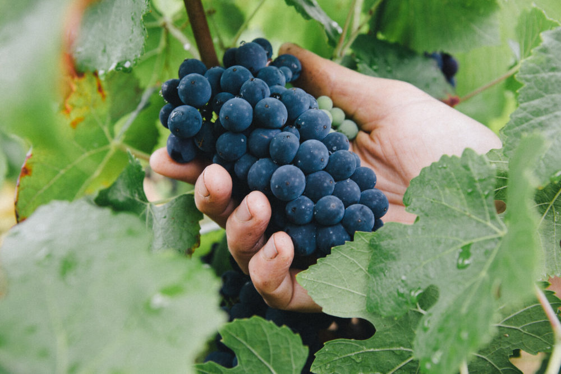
Q1. Which is the more faraway one, the single grape near 311,156 or the green grape leaf near 87,142?
A1. the green grape leaf

Q2. In the real world, how wide is the single grape near 311,156?
A2. ~0.6 inches

Q3. Need the bunch of grapes near 272,144's length.
A3. ~4.6 inches

